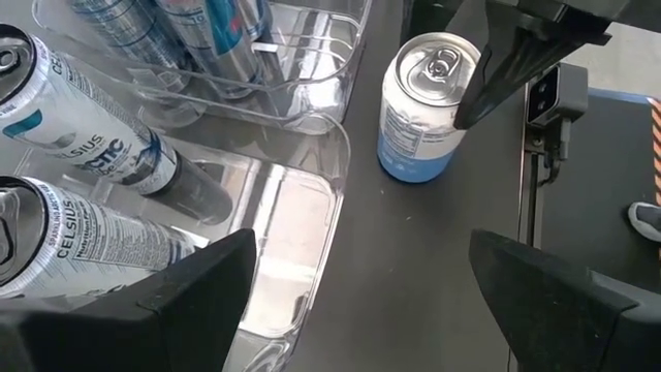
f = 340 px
Is the spot at pixel 256,44 further back in the scene than the spot at pixel 440,126? (yes/no)
Answer:
Yes
Which of these is closer to the viewer: the spot at pixel 495,213 or the spot at pixel 521,82?
Answer:
The spot at pixel 521,82 sits closer.
Distance from the spot at pixel 495,213 to the spot at pixel 543,43?
Answer:
Around 17.7 cm.
Quick one: depth of the spot at pixel 543,43?
Answer:
Around 16.0 cm.
Is the spot at pixel 191,226 nearer than 47 cm to the camera or not? (yes/no)
Answer:
Yes
Camera distance of the spot at pixel 155,115?
Answer:
33.8 cm.
